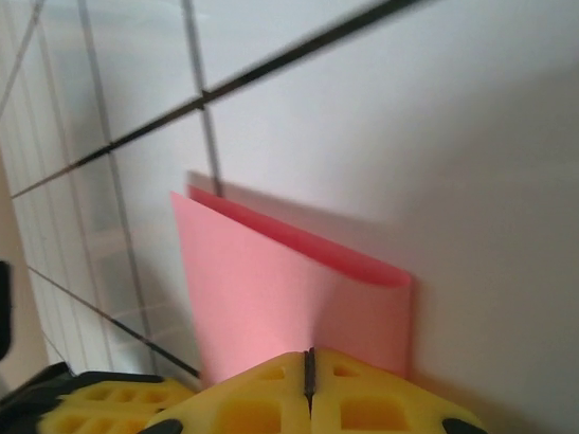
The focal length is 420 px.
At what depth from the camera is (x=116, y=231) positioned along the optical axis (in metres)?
0.221

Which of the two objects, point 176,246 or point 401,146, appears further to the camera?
point 176,246

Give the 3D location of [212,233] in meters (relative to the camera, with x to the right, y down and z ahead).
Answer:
(-0.024, 0.005, 0.133)

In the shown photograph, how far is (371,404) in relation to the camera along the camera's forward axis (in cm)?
7.0

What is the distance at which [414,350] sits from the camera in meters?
0.080

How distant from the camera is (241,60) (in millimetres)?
106

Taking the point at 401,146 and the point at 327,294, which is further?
the point at 327,294

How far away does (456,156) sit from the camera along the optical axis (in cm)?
6.6

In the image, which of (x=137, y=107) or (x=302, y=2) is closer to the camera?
(x=302, y=2)

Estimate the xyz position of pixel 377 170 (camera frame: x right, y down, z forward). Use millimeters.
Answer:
(17, -9, 79)

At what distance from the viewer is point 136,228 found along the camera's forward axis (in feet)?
0.642

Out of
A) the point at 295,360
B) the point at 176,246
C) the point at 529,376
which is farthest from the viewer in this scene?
the point at 176,246

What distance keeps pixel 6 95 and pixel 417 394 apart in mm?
521

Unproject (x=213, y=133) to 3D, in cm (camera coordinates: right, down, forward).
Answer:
(-2.2, -2.4, 12.4)

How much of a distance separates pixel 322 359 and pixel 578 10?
0.228 ft

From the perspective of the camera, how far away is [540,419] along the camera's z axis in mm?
63

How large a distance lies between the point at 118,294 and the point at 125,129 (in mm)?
108

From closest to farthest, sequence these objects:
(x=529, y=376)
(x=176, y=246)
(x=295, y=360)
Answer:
(x=529, y=376), (x=295, y=360), (x=176, y=246)

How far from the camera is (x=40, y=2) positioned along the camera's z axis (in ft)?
0.840

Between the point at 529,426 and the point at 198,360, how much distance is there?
129 millimetres

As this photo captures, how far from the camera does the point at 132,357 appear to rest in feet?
0.806

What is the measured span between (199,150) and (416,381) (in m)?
0.091

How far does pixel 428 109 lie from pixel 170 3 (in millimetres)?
97
